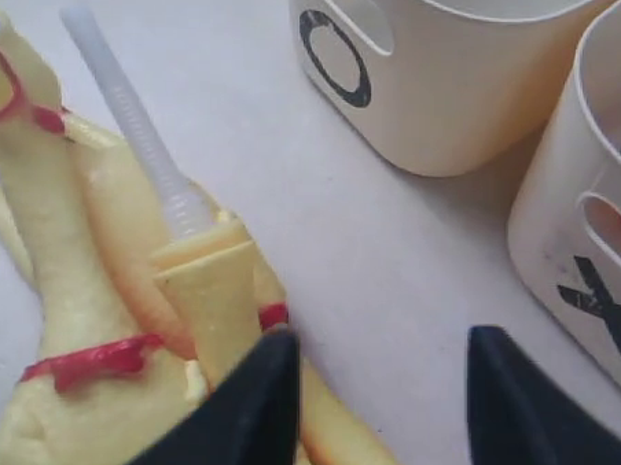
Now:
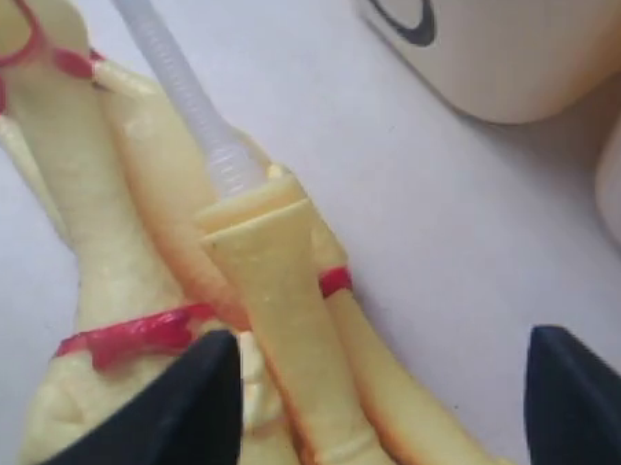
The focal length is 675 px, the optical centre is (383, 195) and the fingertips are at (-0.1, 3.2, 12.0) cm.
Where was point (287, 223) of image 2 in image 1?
[232, 261]
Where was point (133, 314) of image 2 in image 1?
[92, 343]
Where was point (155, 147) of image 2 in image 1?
[116, 194]
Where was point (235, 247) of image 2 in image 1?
[186, 282]
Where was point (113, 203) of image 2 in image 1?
[77, 244]
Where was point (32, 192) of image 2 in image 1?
out of view
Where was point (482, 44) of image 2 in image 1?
[409, 108]
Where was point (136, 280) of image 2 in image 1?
[96, 313]
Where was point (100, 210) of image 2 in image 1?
[66, 250]
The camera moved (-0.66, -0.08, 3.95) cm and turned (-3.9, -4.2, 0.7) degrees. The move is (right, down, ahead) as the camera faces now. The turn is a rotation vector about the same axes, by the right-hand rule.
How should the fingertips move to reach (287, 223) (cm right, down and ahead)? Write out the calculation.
In image 1: (232, 261)
Lens distortion: small
With the camera's turn undone = (232, 261) rotated by (3.9, 4.2, -0.7) degrees = (284, 216)
Parallax in y = 216 − 223 = -7 px, too small to triangulate
Depth by eye ≈ 21.6 cm
Right of the camera = (x − centre x) × depth / focal length = (287 − 383) × 21.6 / 675 = -3.1 cm
Down from the camera = (y − centre y) × depth / focal length = (223 − 195) × 21.6 / 675 = 0.9 cm
From the fingertips = (right, down, depth) − fingertips = (-3.1, 0.9, 21.6) − (-0.1, 3.2, 12.0) = (-3.0, -2.3, 9.6) cm
Between the fingers? no
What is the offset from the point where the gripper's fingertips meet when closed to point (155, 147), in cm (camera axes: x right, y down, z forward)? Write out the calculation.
In image 1: (116, 194)
Lens distortion: small
With the camera's turn undone = (116, 194) rotated by (3.9, 4.2, -0.7) degrees = (171, 151)
Parallax in x = 171 − 155 = 16 px
Pixels from centre = 171 − 383 = -212 px
Depth = (focal length × move right − pixels from centre × move ahead) / parallax = (675 × (-0.66) − (-212) × 3.95) / 16 = (-445.5 − (-837.4)) / 16 = 391.9 / 16 = 24.5 cm
Right of the camera = (x − centre x) × depth / focal length = (155 − 383) × 24.5 / 675 = -8.3 cm
Down from the camera = (y − centre y) × depth / focal length = (147 − 195) × 24.5 / 675 = -1.7 cm
From the fingertips = (right, down, depth) − fingertips = (-8.3, -1.7, 24.5) − (-0.1, 3.2, 12.0) = (-8.2, -4.9, 12.5) cm
Between the fingers? no
